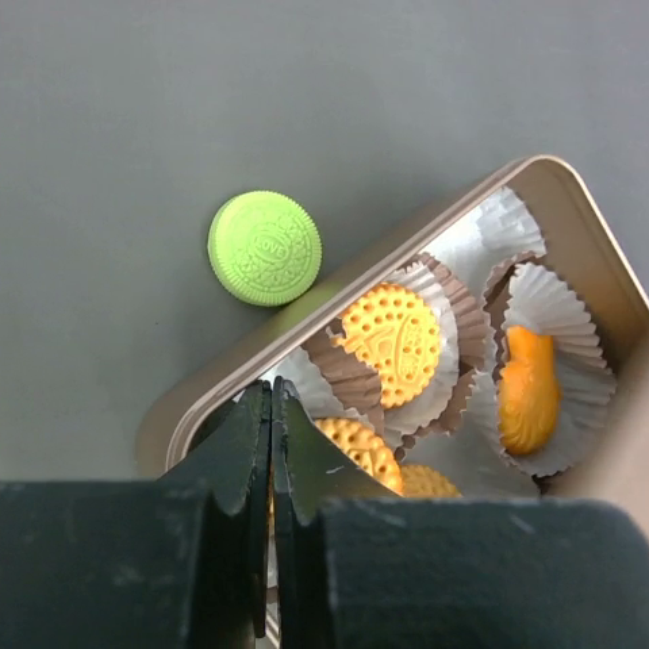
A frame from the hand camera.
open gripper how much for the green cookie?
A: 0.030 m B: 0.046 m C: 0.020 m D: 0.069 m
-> B
